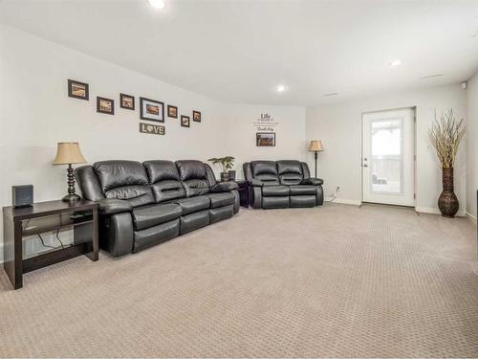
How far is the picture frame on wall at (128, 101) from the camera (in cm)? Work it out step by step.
Edges: (127, 94), (127, 109)
Real size ≈ 22.3 cm
Size in pixels = 109 - 94 = 15 px
Focal length ≈ 230 px
Distance from the camera = focal length × real size / size in pixels = 230 × 22.3 / 15 = 341.9 cm
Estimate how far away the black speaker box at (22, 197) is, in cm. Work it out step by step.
Edges: (22, 184), (22, 207)
Real size ≈ 21.1 cm
Size in pixels = 207 - 184 = 23 px
Distance from the camera = focal length × real size / size in pixels = 230 × 21.1 / 23 = 211.0 cm
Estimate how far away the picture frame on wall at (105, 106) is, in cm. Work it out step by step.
Edges: (105, 97), (105, 114)
Real size ≈ 22.5 cm
Size in pixels = 114 - 97 = 17 px
Distance from the camera = focal length × real size / size in pixels = 230 × 22.5 / 17 = 304.4 cm
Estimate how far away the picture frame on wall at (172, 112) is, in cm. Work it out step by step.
Edges: (172, 105), (172, 118)
Real size ≈ 23.5 cm
Size in pixels = 118 - 105 = 13 px
Distance from the camera = focal length × real size / size in pixels = 230 × 23.5 / 13 = 415.8 cm
